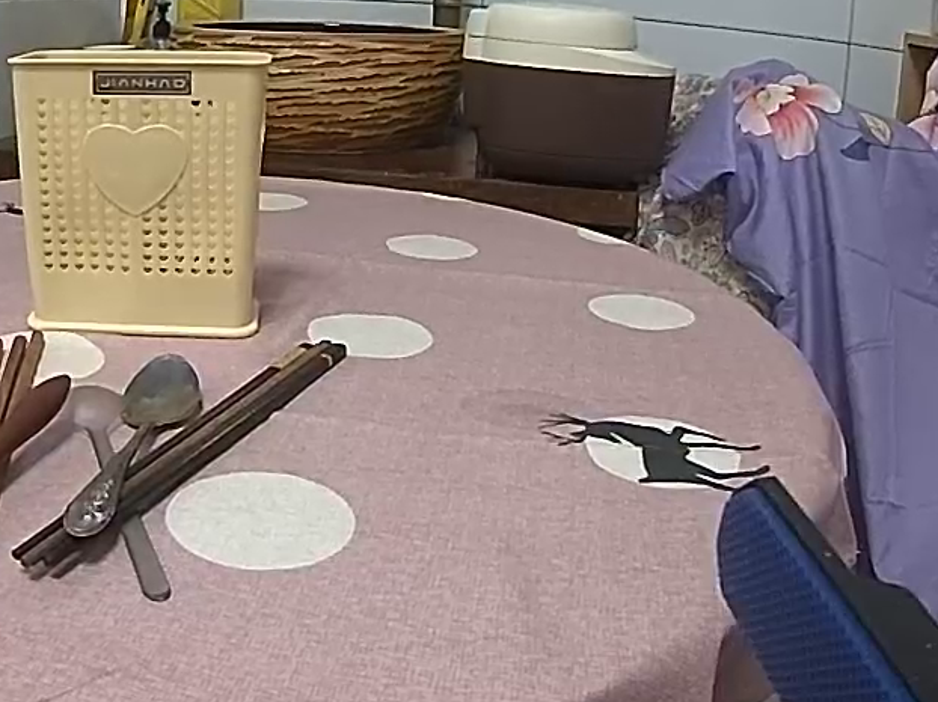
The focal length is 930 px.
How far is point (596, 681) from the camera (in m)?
0.249
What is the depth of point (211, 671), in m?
0.253
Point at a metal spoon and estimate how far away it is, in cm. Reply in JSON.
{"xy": [159, 396], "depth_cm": 41.1}
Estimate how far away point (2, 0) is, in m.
1.139
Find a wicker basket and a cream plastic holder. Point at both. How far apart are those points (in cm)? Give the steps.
Wicker basket: at (352, 91), depth ≈ 104.4 cm
Cream plastic holder: at (142, 145), depth ≈ 49.0 cm
Offset in the image plane ≈ 16.1 cm
Depth offset = 104.4 - 49.0 = 55.4 cm
Distance = √(offset in the image plane² + depth offset²) = √(16.1² + 55.4²) = 57.7 cm
